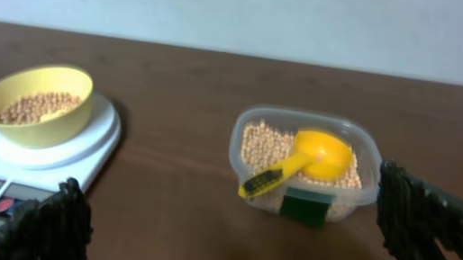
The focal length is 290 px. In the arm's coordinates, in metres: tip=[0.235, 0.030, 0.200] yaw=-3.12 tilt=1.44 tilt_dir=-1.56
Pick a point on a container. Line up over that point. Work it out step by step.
Container: at (340, 199)
Where the gripper would land: below the image
Offset right in the image ≈ 0.120 m
Offset up in the image ≈ 0.116 m
Image right, in the arm's axes = (cos(yaw), sin(yaw)) = (cos(-3.12), sin(-3.12)) = (-1.000, -0.022)
Image up, in the arm's axes = (-sin(yaw), cos(yaw)) = (0.022, -1.000)
Move = offset right × image right + offset up × image up = 0.120 × (-1.000, -0.022) + 0.116 × (0.022, -1.000) = (-0.117, -0.119) m
Goal = tip + move = (0.235, 0.030) + (-0.117, -0.119) = (0.118, -0.089) m
Length of the move = √((-0.117)² + (-0.119)²) = 0.167 m
Lined up to begin with (within 0.02 m)? 0.167 ≥ 0.02, so no
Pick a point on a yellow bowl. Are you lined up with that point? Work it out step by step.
Yellow bowl: at (55, 77)
Where the gripper would land: below the image
Offset right in the image ≈ -0.213 m
Offset up in the image ≈ 0.275 m
Image right, in the arm's axes = (cos(yaw), sin(yaw)) = (cos(-3.12), sin(-3.12)) = (-1.000, -0.022)
Image up, in the arm's axes = (-sin(yaw), cos(yaw)) = (0.022, -1.000)
Move = offset right × image right + offset up × image up = -0.213 × (-1.000, -0.022) + 0.275 × (0.022, -1.000) = (0.219, -0.270) m
Goal = tip + move = (0.235, 0.030) + (0.219, -0.270) = (0.454, -0.240) m
Length of the move = √(0.219² + (-0.270)²) = 0.348 m
Lined up (within 0.02 m)? 0.348 ≥ 0.02, so no
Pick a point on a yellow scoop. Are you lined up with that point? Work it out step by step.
Yellow scoop: at (321, 156)
Where the gripper would land: below the image
Offset right in the image ≈ 0.118 m
Offset up in the image ≈ 0.175 m
Image right, in the arm's axes = (cos(yaw), sin(yaw)) = (cos(-3.12), sin(-3.12)) = (-1.000, -0.022)
Image up, in the arm's axes = (-sin(yaw), cos(yaw)) = (0.022, -1.000)
Move = offset right × image right + offset up × image up = 0.118 × (-1.000, -0.022) + 0.175 × (0.022, -1.000) = (-0.114, -0.178) m
Goal = tip + move = (0.235, 0.030) + (-0.114, -0.178) = (0.121, -0.148) m
Length of the move = √((-0.114)² + (-0.178)²) = 0.211 m
Lined up (within 0.02 m)? 0.211 ≥ 0.02, so no
